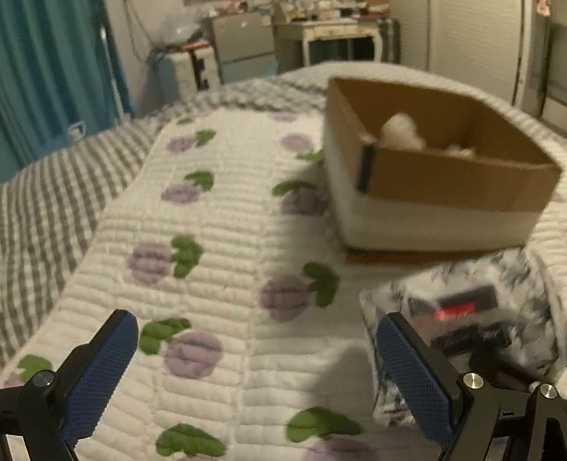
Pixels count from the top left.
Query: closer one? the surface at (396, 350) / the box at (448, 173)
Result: surface at (396, 350)
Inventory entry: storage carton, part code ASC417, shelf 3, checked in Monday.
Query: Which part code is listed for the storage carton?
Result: ASC417
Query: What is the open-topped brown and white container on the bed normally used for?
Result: It is normally used for storing or carrying things.
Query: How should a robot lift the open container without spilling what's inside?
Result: Keep it level and support its base
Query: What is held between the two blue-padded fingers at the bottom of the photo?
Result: Nothing
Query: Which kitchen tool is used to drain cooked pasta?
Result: A colander
